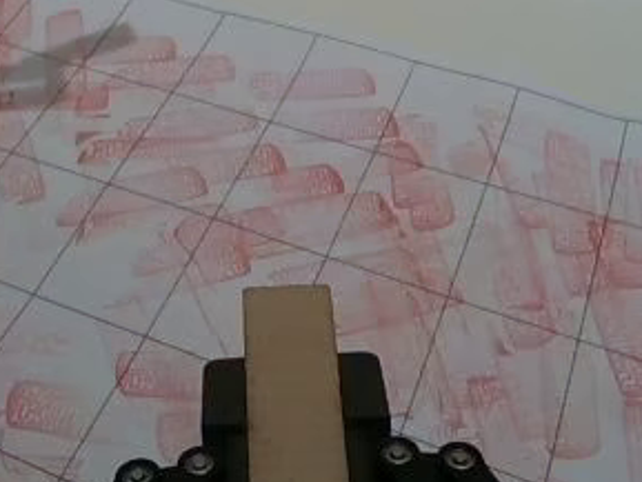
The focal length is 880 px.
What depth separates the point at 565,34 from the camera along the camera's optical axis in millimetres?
264

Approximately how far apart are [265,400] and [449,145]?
0.355 ft

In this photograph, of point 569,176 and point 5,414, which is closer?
point 5,414

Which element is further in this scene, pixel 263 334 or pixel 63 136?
pixel 63 136

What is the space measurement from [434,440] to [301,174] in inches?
3.06

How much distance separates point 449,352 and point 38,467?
0.094 metres

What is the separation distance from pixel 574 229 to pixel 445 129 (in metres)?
0.044

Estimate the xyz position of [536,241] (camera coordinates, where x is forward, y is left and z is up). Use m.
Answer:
(0.224, -0.054, 0.000)

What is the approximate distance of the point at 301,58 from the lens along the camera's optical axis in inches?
10.03

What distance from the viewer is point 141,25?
0.261 metres

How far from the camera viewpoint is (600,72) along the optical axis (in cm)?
25.6

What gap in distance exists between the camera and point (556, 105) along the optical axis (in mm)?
248

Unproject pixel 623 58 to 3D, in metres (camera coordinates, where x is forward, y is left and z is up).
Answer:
(0.259, -0.089, 0.054)

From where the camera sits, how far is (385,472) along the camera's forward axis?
0.486ft

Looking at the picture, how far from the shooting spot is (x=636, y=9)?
0.890ft

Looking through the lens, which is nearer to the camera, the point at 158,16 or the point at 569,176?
the point at 569,176

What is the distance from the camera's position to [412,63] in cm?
25.5
